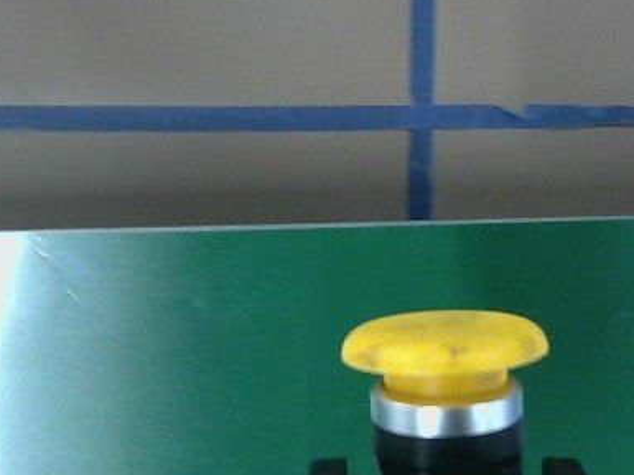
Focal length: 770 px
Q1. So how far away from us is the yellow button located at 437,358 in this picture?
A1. roughly 5.8 in

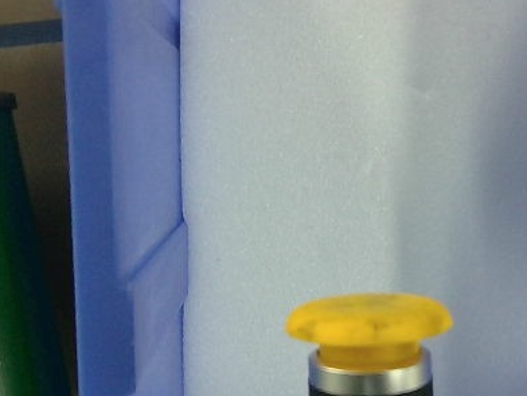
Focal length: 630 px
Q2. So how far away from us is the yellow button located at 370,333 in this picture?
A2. roughly 5.9 in

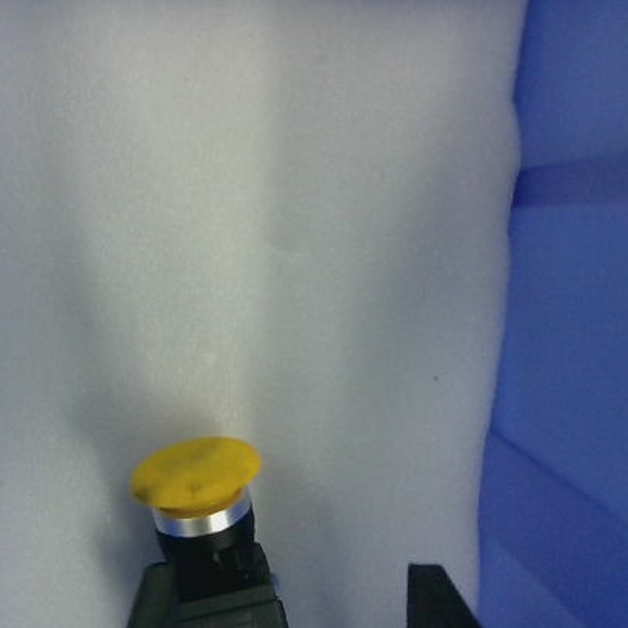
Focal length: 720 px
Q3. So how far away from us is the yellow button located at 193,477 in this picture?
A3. roughly 8.0 in

